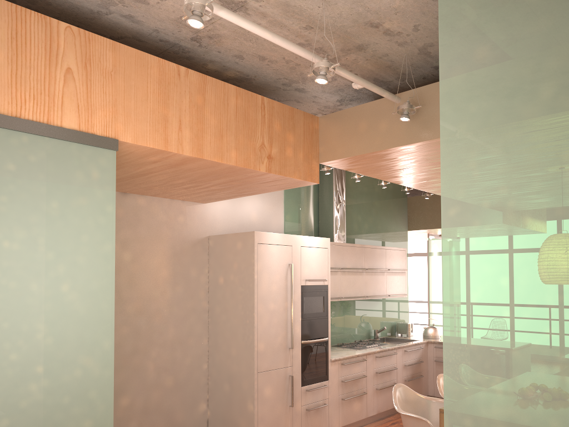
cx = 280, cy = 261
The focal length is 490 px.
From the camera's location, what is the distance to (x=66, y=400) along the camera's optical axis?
102 inches

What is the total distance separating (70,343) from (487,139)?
2.30 m

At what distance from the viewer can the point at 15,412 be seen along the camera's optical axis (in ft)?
7.91

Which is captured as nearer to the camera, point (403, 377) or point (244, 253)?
point (244, 253)

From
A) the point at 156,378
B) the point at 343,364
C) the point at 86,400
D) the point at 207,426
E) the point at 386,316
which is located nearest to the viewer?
the point at 86,400

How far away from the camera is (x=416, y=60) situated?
3.56m

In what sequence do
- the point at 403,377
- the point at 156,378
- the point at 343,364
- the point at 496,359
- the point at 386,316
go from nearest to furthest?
the point at 496,359 → the point at 156,378 → the point at 343,364 → the point at 403,377 → the point at 386,316

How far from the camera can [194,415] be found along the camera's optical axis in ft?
16.7

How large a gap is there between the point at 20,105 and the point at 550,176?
248 cm

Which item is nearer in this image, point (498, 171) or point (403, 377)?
point (498, 171)

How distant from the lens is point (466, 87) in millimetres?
2218

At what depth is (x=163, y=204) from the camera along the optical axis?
16.0 feet

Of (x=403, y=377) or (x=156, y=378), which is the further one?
(x=403, y=377)

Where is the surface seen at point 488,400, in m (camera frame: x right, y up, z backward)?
(0.90, -0.60, -2.12)

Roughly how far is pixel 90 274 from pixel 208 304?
8.52 feet

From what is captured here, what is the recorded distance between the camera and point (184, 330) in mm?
5023

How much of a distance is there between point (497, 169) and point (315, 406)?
12.6 feet

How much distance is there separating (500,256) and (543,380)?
528mm

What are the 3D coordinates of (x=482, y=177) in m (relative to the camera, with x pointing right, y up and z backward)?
(0.89, 0.37, -2.16)

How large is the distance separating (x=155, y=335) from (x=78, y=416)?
2.15 metres

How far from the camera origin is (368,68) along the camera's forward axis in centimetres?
369

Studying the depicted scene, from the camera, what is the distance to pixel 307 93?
420 centimetres

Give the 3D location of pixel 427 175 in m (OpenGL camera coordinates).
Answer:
(1.40, 0.81, -4.69)
